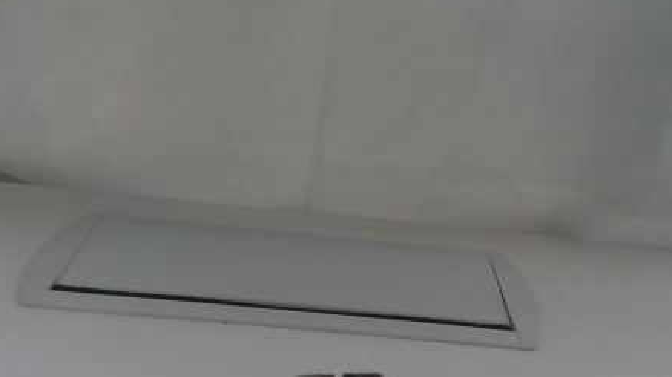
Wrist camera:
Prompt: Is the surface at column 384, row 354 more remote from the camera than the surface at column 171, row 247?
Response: No.

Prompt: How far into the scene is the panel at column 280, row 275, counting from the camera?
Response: Approximately 49.8 cm.

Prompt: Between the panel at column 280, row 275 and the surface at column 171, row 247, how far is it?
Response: I get 8.5 cm.

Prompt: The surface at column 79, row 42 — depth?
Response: Somewhere near 53.3 cm.

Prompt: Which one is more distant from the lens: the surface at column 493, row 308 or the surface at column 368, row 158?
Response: The more distant is the surface at column 368, row 158.

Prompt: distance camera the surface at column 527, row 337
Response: It's roughly 46.1 cm from the lens.

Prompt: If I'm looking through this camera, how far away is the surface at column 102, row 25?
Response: It's 52.5 cm away.

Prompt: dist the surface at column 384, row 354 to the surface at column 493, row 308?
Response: They're about 9.8 cm apart.

